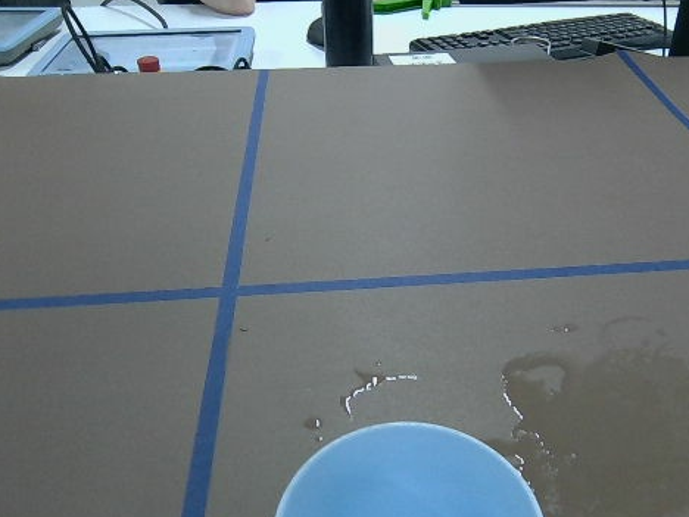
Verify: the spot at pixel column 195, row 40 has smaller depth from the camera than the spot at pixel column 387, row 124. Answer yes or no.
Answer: no
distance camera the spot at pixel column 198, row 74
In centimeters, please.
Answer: 74.1 cm
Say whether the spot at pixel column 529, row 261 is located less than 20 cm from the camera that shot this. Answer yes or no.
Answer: no
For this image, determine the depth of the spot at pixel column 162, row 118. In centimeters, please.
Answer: 64.8 cm
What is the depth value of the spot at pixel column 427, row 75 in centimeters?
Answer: 72.6 cm
